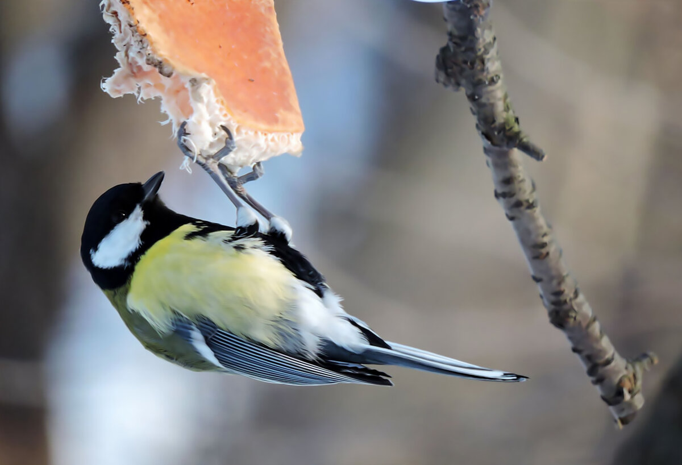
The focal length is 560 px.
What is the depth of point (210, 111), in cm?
13.7
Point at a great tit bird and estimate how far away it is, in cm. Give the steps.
Location: (234, 298)
Edges: (84, 233), (520, 380)
Size in the image = √((520 - 84)² + (380 - 233)²) = 460 px
Physical size ≈ 13.0 cm
Depth = focal length · physical size / size in the image = 560 · 13.0 / 460 = 15.8 cm
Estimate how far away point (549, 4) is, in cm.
18.4
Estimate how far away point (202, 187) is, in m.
0.165
